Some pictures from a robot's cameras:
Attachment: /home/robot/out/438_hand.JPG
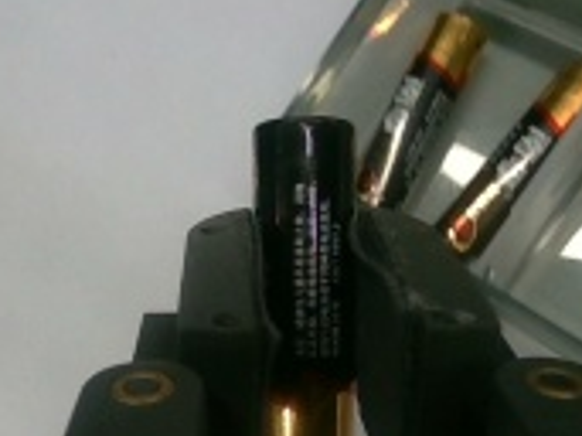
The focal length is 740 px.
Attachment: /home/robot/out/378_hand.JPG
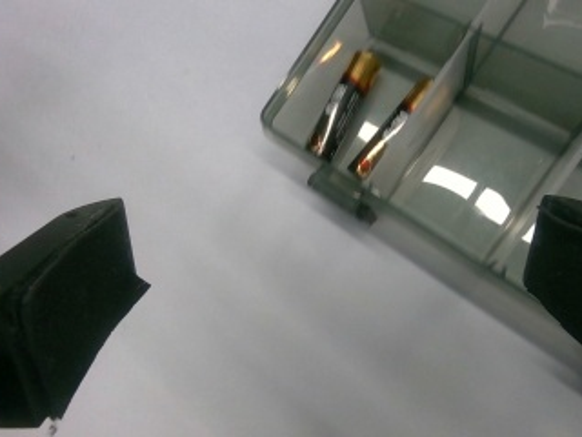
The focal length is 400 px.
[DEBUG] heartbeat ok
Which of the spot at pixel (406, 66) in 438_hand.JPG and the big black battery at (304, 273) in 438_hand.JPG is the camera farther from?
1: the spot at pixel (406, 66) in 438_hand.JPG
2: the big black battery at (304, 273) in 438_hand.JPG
1
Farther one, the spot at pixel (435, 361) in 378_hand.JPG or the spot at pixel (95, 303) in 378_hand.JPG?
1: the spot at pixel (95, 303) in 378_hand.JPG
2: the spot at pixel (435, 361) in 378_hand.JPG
2
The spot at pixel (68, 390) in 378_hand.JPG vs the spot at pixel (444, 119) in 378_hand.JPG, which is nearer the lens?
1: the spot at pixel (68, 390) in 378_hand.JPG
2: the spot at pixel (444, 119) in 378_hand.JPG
1
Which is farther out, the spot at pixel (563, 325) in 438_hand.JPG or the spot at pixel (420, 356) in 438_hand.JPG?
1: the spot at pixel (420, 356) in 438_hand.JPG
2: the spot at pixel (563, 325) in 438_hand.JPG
2
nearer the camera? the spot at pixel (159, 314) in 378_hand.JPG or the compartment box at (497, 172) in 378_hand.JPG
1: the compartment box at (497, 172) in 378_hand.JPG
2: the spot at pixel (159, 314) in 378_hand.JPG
1
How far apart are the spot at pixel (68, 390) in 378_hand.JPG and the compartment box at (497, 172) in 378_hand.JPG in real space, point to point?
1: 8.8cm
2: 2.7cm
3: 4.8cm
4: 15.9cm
4
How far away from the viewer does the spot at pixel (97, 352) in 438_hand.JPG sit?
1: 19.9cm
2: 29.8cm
1
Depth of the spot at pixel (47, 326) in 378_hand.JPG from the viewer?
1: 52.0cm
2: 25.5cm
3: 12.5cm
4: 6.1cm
4
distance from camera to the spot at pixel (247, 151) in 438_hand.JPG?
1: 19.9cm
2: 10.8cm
1
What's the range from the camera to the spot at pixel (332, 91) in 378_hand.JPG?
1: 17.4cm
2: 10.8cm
1
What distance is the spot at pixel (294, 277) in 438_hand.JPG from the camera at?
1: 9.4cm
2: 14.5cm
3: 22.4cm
1
